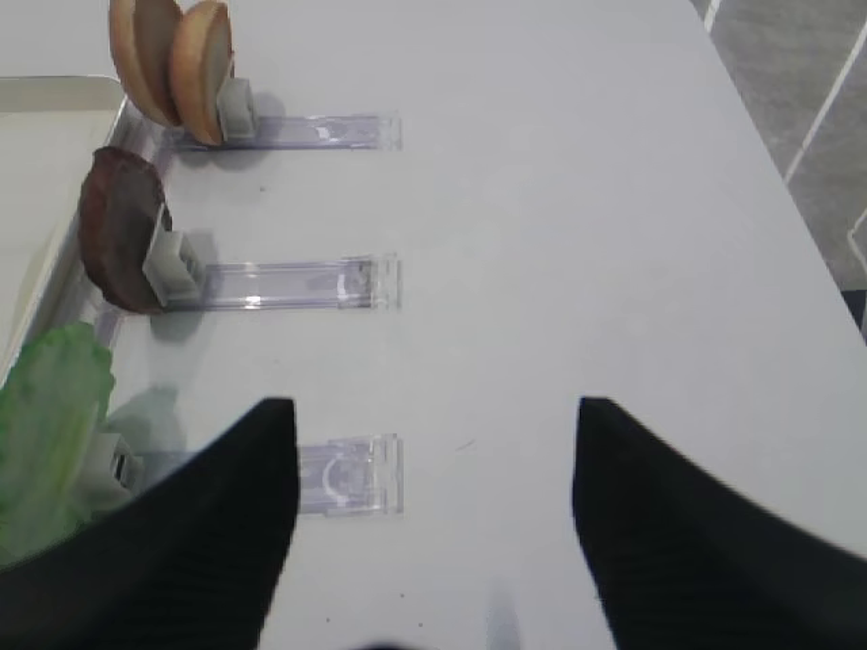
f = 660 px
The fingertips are 20.7cm off the table.
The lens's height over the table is 31.9cm.
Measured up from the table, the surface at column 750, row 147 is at 0.0cm.
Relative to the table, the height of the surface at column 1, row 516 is 8.3cm.
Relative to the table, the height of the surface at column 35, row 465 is 7.1cm.
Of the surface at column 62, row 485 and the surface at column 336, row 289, the surface at column 62, row 485 is higher.
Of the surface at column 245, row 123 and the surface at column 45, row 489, the surface at column 245, row 123 is lower.
